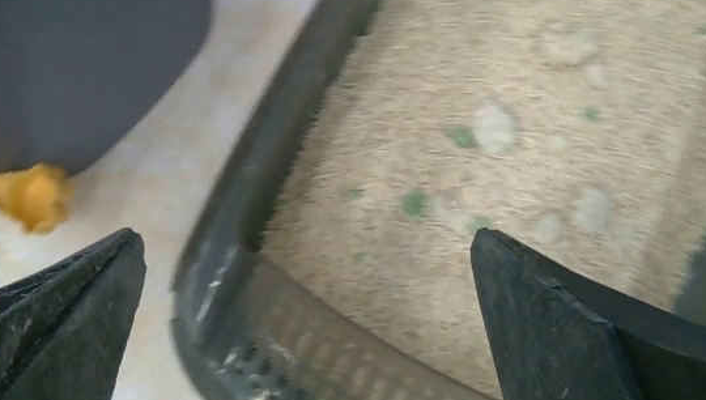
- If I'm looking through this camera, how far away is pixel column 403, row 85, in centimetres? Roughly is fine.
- 34 cm
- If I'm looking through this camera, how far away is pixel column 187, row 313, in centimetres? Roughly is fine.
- 27 cm
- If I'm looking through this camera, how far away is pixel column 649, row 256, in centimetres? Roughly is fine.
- 31 cm
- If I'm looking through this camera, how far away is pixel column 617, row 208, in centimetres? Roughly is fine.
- 31 cm
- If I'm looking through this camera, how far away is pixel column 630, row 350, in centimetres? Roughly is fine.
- 8 cm
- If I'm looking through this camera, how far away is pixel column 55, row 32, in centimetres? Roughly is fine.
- 28 cm
